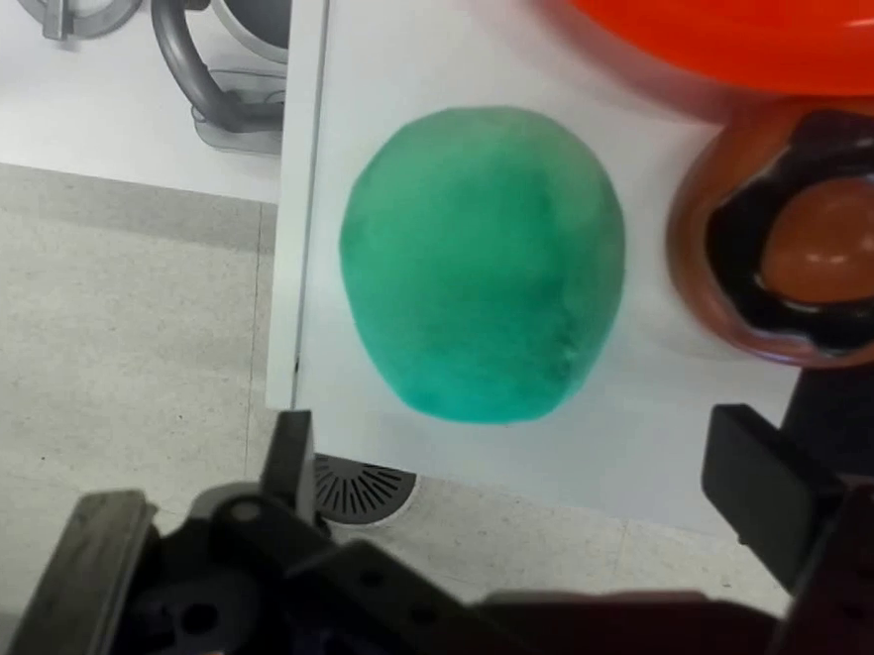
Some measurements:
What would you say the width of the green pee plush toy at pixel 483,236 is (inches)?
2.4 in
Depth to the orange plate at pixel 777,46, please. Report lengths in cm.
15.2 cm
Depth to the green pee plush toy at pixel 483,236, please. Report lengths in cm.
14.0 cm
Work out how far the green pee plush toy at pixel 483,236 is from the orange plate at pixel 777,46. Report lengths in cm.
7.6 cm
